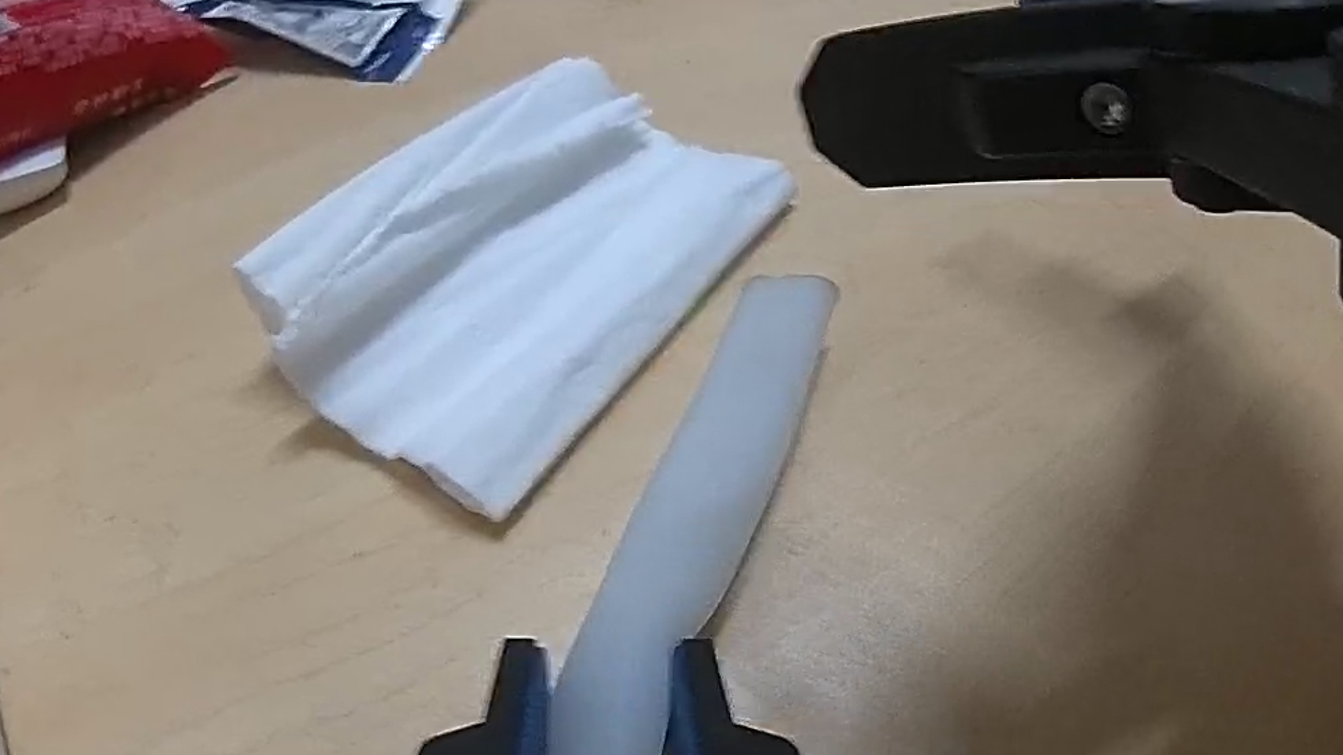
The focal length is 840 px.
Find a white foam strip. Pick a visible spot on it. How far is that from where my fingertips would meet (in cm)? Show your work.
Where the fingertips would meet: at (601, 669), depth ≈ 13.1 cm
White foam strip: at (709, 497), depth ≈ 13.8 cm
Forward = object depth − fingertip depth = 13.8 − 13.1 = 0.7 cm
Right of the fingertips ≈ 1.8 cm
Down from the fingertips ≈ -2.7 cm
Straight-line distance = √(forward² + right² + down²) = √(0.7² + 1.8² + (-2.7)²) = 3.3 cm
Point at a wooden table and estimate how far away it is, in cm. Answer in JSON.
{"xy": [1009, 592], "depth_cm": 13.7}
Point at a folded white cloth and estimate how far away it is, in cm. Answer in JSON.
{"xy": [517, 278], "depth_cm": 17.3}
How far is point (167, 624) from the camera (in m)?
0.135
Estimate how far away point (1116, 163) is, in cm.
6.8
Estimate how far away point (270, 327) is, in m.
0.154
